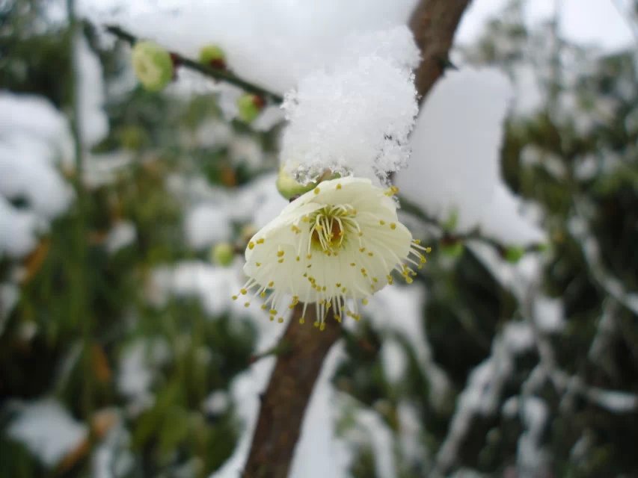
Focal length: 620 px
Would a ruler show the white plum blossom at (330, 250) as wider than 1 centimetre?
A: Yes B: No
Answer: A
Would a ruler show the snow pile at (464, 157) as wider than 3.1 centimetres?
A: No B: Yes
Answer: A
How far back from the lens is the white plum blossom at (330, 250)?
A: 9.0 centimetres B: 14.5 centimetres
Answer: A
